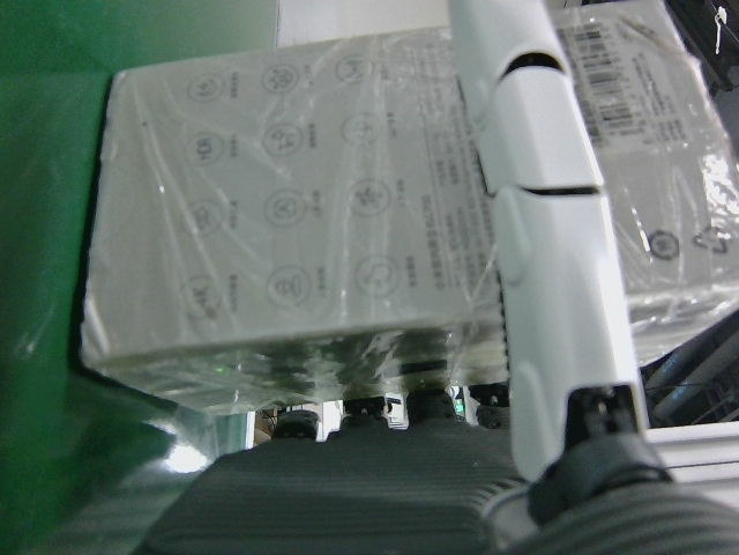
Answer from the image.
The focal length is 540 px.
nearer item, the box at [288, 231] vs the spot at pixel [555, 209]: the spot at pixel [555, 209]
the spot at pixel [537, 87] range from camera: 9cm
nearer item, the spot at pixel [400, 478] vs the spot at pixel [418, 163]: the spot at pixel [400, 478]
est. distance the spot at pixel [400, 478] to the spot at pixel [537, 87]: 7cm
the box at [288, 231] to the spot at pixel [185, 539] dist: 6cm
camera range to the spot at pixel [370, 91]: 13cm
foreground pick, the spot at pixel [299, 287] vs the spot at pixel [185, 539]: the spot at pixel [185, 539]
